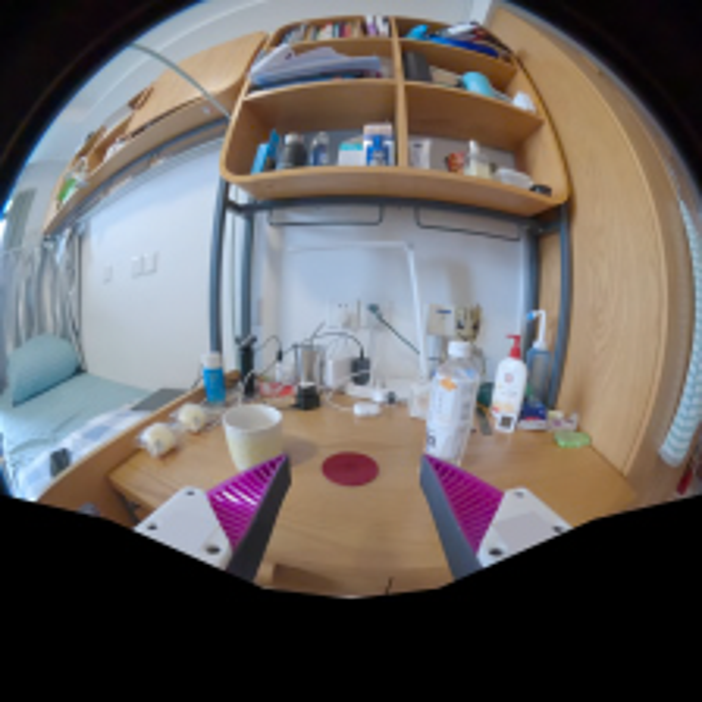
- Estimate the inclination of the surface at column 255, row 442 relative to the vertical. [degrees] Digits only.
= 8
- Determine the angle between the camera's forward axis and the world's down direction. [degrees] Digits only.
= 77
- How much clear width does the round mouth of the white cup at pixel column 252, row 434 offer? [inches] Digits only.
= 3
